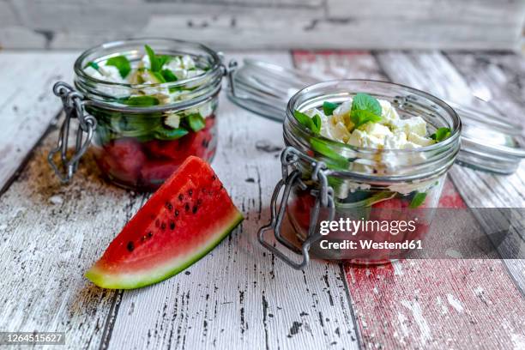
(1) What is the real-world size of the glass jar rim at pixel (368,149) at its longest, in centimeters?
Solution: ~9.6 cm
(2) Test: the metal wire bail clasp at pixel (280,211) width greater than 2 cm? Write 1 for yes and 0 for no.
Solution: 1
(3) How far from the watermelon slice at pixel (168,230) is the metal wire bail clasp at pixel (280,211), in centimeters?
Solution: ~6.6 cm
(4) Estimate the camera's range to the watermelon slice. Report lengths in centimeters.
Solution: ~43.3 cm
